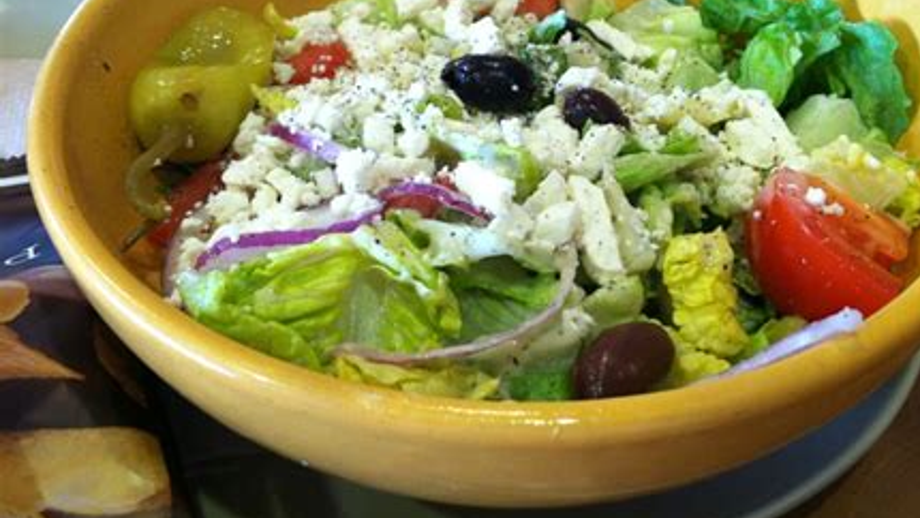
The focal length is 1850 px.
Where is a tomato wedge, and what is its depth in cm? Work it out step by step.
Position in the image: (822, 249)
Endpoints: (752, 210), (899, 290)
Size in pixels = √((899 − 752)² + (290 − 210)²) = 167 px
Actual size ≈ 4.2 cm
Distance = focal length × actual size / size in pixels = 1850 × 4.2 / 167 = 46.5 cm
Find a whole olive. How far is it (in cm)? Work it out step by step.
Position in the image: (623, 360)
Endpoints: (574, 384), (670, 341)
Size in pixels = √((670 − 574)² + (384 − 341)²) = 105 px
Actual size ≈ 2.4 cm
Distance = focal length × actual size / size in pixels = 1850 × 2.4 / 105 = 42.3 cm
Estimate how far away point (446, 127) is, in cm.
48.6
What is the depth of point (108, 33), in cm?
50.7
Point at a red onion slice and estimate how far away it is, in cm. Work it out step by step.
Position in the image: (476, 343)
Endpoints: (336, 356), (565, 302)
Size in pixels = √((565 − 336)² + (356 − 302)²) = 235 px
Actual size ≈ 5.5 cm
Distance = focal length × actual size / size in pixels = 1850 × 5.5 / 235 = 43.3 cm
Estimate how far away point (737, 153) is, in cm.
49.5
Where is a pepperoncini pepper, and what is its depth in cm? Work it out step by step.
Position in the image: (195, 95)
Endpoints: (131, 200), (247, 13)
Size in pixels = √((247 − 131)² + (200 − 13)²) = 220 px
Actual size ≈ 6.1 cm
Distance = focal length × actual size / size in pixels = 1850 × 6.1 / 220 = 51.3 cm
